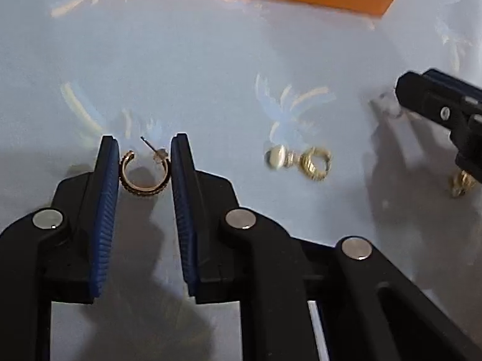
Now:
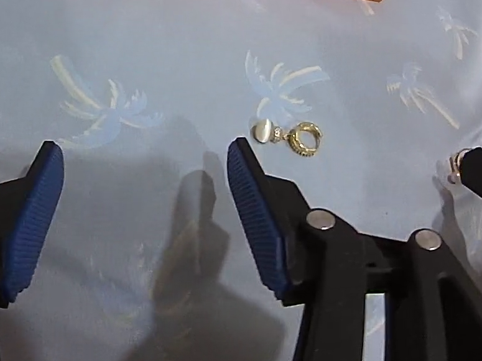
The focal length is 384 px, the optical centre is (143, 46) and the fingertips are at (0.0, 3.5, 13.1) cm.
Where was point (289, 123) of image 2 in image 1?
[301, 147]
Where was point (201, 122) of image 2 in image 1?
[217, 150]
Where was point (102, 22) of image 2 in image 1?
[110, 45]
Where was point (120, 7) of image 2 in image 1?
[127, 28]
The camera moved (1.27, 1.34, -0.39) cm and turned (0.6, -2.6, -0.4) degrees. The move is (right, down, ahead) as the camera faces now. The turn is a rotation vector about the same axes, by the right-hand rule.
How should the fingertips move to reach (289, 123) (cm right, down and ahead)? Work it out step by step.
In image 1: (301, 147)
Lens distortion: too large to triangulate
Depth ≈ 15.7 cm
Right of the camera ≈ 6.4 cm
Down from the camera ≈ 3.3 cm
From the fingertips = (right, down, depth) - fingertips = (6.4, 3.3, 15.7) - (0.0, 3.5, 13.1) = (6.4, -0.2, 2.6) cm
Is that point where the fingertips would close? no
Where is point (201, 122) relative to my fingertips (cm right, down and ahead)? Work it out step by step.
In image 1: (217, 150)
Lens distortion: small
Corrected for the turn = (217, 150) rotated by (-0.6, 2.6, 0.4) degrees = (235, 156)
Parallax in x = 235 - 201 = 34 px
Pixels from centre = 235 - 143 = 92 px
Depth = (focal length * move right - pixels from centre * move ahead) / parallax = (384 * 1.27 - 92 * (-0.39)) / 34 = (487.68 - (-35.88)) / 34 = 523.56 / 34 = 15.4 cm
Right of the camera = (x - centre x) * depth / focal length = (201 - 143) * 15.4 / 384 = 2.3 cm
Down from the camera = (y - centre y) * depth / focal length = (122 - 46) * 15.4 / 384 = 3.0 cm
From the fingertips = (right, down, depth) - fingertips = (2.3, 3.0, 15.4) - (0.0, 3.5, 13.1) = (2.3, -0.5, 2.3) cm
Is that point where the fingertips would close? no
